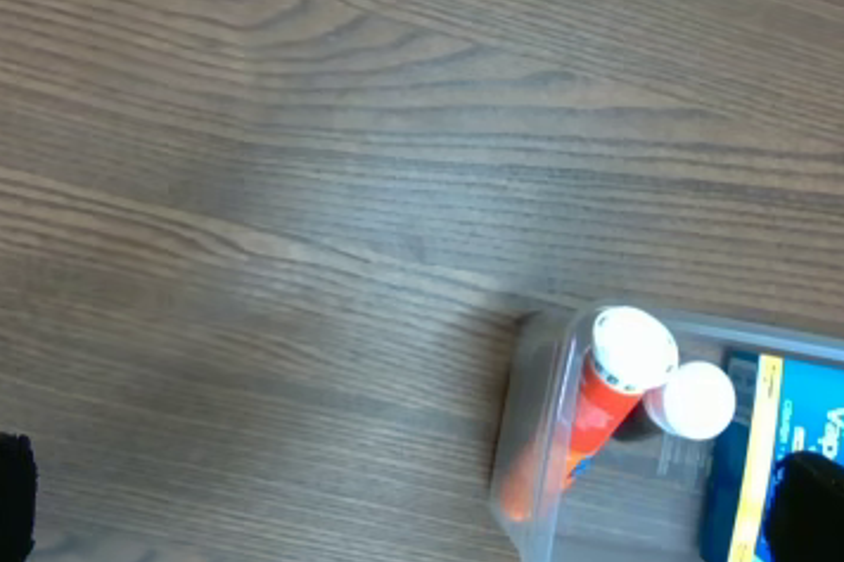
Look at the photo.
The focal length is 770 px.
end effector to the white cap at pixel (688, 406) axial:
16.0 cm
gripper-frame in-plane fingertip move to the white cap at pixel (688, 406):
11.1 cm to the right, 12.6 cm down
